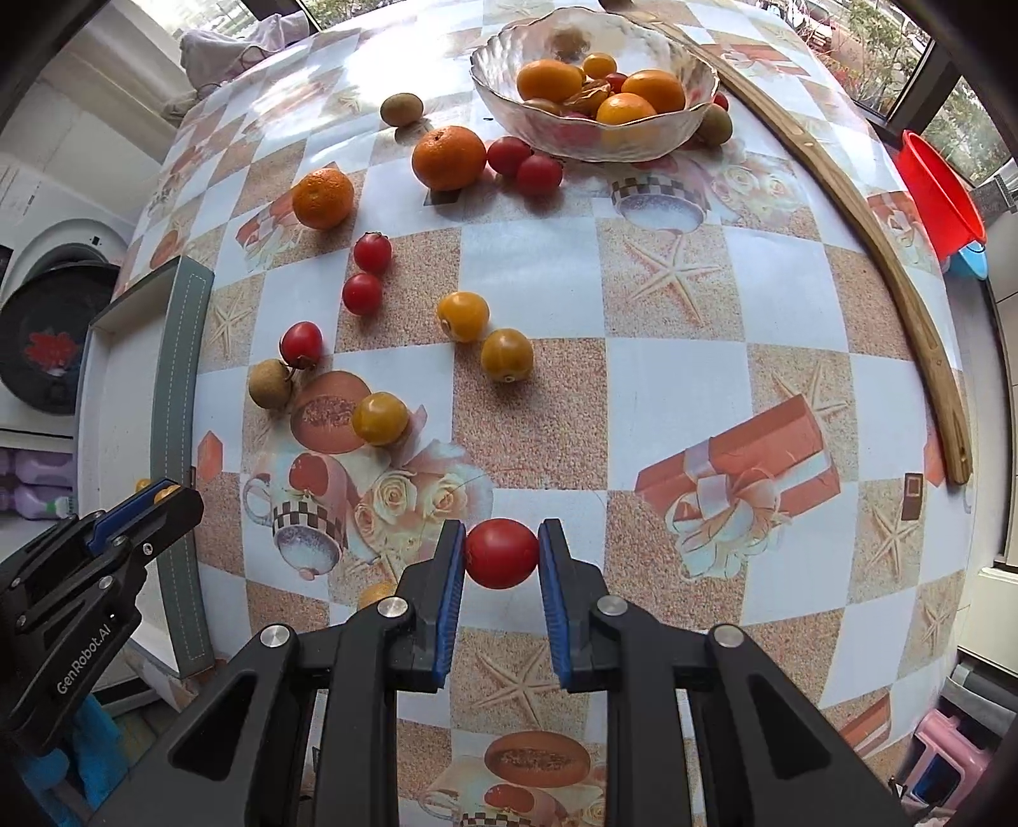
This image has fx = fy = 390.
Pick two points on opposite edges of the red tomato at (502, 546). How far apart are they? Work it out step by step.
Real size ≈ 2.2 cm
Edge pixels: (502, 518), (502, 590)
Size in pixels = 590 - 518 = 72 px
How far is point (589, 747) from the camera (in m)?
0.14
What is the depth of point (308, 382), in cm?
18.9
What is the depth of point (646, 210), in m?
0.16
